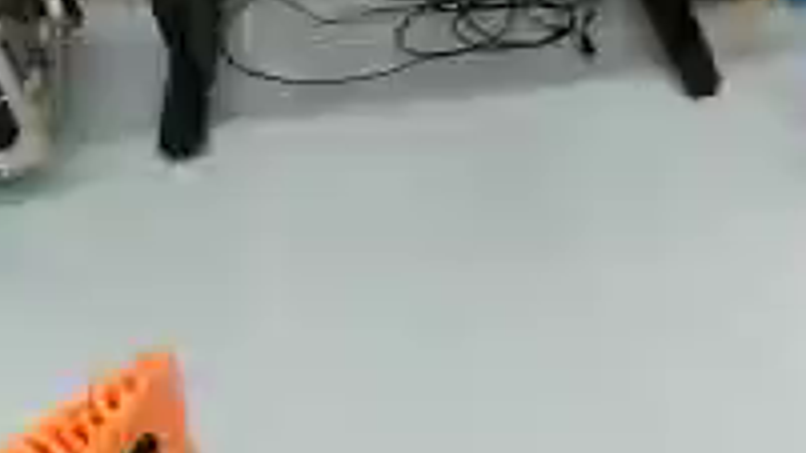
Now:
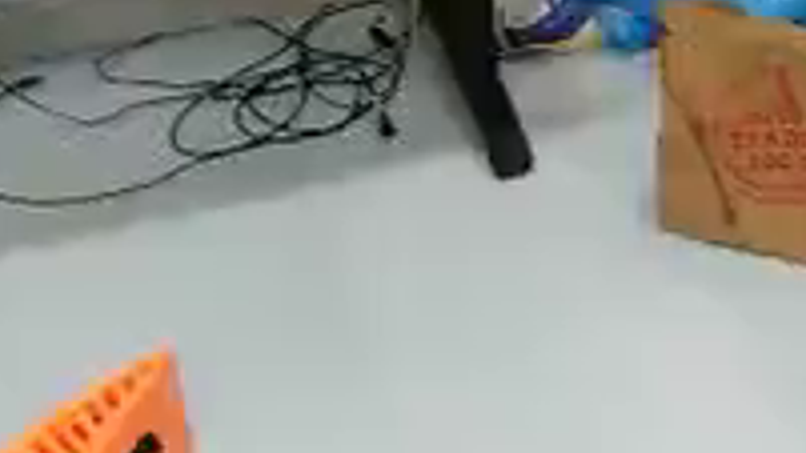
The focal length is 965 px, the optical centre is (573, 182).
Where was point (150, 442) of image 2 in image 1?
on the gripper
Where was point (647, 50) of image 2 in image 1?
out of view
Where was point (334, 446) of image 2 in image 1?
[546, 293]
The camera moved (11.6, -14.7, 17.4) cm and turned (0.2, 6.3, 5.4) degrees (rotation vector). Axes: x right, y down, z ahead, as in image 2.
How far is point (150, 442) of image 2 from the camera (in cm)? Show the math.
In image 1: it moves with the camera, so can't triangulate
Depth ≈ 16.3 cm
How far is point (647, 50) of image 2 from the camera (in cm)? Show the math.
In image 1: out of view, so can't triangulate
Depth ≈ 177.8 cm
